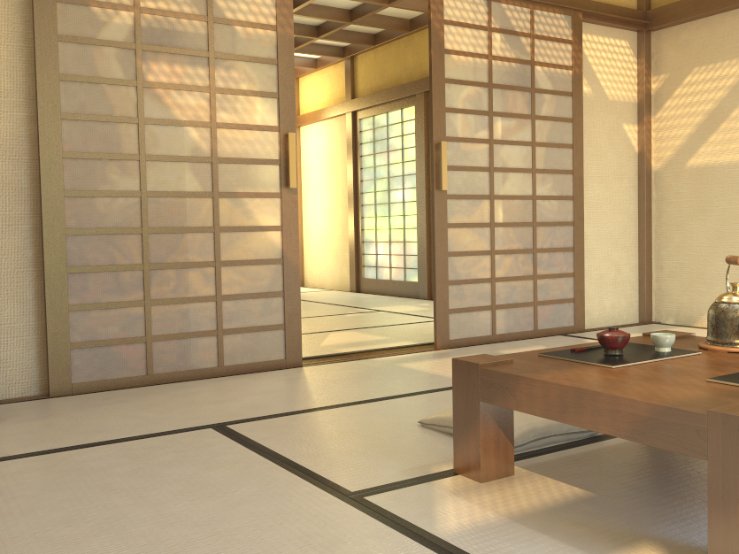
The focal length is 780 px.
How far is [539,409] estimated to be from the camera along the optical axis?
205 centimetres

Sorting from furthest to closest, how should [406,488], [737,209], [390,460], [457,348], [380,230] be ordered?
[380,230], [737,209], [457,348], [390,460], [406,488]

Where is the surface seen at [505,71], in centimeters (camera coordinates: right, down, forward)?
(90, -135, 512)

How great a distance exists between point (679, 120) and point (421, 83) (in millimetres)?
3222

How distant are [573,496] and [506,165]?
3.32 meters

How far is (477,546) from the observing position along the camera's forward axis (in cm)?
182

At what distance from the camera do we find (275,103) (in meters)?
4.27

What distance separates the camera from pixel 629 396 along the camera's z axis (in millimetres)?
1819

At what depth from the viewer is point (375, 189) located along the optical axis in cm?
938

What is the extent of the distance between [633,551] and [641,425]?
11.2 inches

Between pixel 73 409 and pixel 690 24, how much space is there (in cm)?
488

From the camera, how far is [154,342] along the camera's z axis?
3.97 m

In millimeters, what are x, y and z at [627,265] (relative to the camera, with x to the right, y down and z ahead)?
(1970, -85, 5959)

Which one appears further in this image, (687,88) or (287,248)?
(687,88)

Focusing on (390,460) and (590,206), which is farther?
(590,206)

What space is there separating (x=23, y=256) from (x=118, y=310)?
1.63 feet

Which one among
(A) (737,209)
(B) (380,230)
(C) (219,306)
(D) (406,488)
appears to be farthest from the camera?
(B) (380,230)

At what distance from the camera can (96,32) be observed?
3.77 meters

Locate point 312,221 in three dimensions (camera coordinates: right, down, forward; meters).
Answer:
(-0.77, -0.76, 10.73)

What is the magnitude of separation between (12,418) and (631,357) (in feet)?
8.09

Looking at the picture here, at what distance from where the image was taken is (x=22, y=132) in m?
3.71

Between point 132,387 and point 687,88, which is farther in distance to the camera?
point 687,88

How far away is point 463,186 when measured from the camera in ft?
16.3
